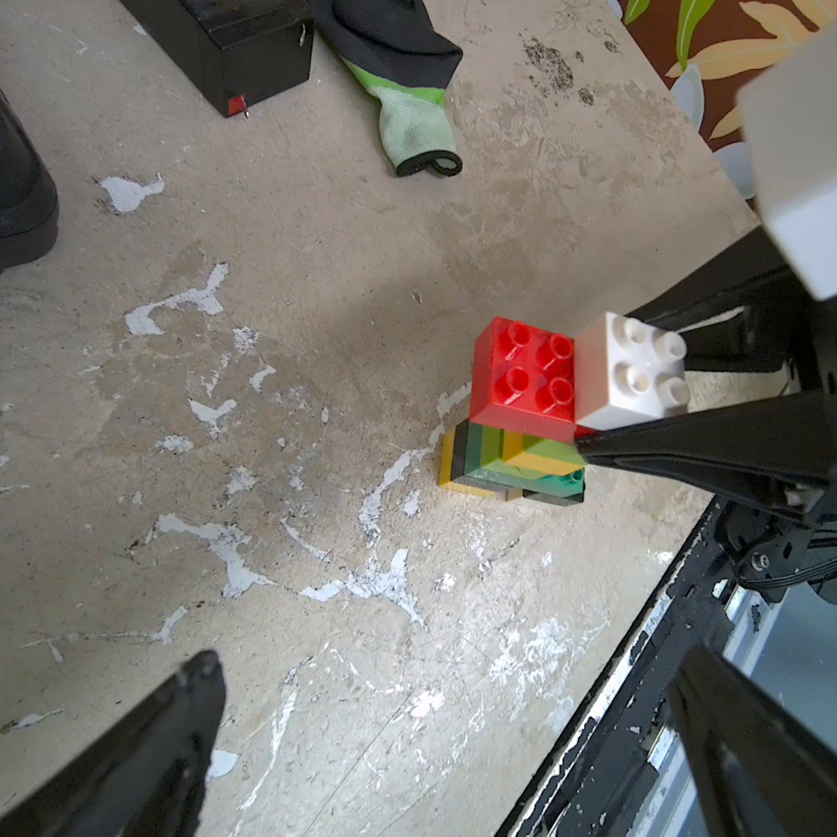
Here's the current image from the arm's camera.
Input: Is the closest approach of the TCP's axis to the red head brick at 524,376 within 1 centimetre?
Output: no
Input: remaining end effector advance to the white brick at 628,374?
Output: About 7.4 centimetres along the axis.
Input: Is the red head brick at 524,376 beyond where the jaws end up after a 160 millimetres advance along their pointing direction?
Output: no
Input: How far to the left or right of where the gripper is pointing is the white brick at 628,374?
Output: Maybe 5.3 centimetres to the right.
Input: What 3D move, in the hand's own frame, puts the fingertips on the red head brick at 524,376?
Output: It's 2.1 centimetres to the right, 2.6 centimetres up and 8.5 centimetres forward in the gripper's frame.
